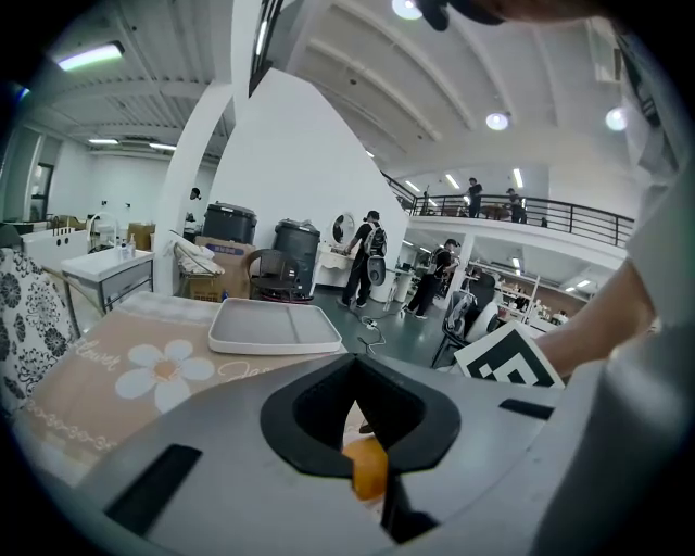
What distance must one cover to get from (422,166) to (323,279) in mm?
6084

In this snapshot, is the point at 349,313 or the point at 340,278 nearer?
the point at 349,313

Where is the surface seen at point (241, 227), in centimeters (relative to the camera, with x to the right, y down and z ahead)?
(-112.4, -51.0, 148.6)

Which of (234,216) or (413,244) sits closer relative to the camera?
(234,216)

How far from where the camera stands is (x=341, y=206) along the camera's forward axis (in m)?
2.74

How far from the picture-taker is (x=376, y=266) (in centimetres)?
236.0

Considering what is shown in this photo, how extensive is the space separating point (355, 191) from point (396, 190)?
3198mm

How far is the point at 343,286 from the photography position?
10.358 feet

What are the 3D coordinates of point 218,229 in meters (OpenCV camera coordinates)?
(-1.316, -0.472, 1.357)

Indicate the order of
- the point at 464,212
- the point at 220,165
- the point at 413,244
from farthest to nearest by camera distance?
the point at 413,244 > the point at 464,212 > the point at 220,165

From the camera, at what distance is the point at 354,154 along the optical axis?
2560 millimetres

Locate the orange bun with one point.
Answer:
[369,470]

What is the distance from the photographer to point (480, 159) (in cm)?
369.1

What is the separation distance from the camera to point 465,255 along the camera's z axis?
390.4cm

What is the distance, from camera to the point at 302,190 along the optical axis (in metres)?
2.31

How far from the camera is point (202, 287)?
1267mm

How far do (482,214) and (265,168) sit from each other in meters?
5.63

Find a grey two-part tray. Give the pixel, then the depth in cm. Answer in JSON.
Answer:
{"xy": [277, 327], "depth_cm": 39.0}

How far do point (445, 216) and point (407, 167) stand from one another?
3.27 metres
